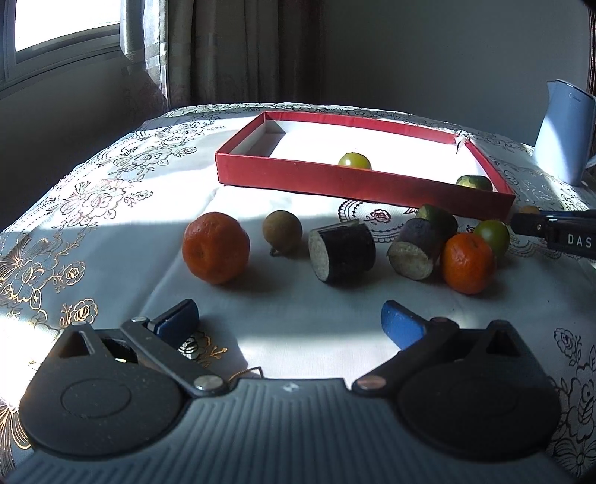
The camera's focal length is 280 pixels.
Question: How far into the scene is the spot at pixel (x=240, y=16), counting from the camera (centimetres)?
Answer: 66.0 cm.

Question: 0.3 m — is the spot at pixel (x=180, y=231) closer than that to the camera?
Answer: Yes.

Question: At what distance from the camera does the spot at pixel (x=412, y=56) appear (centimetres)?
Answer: 98.2 cm.

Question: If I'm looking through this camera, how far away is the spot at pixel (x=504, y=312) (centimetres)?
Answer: 14.9 cm.

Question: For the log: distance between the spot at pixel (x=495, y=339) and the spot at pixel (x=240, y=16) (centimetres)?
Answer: 96.2 cm.

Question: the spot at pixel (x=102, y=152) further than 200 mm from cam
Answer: Yes.

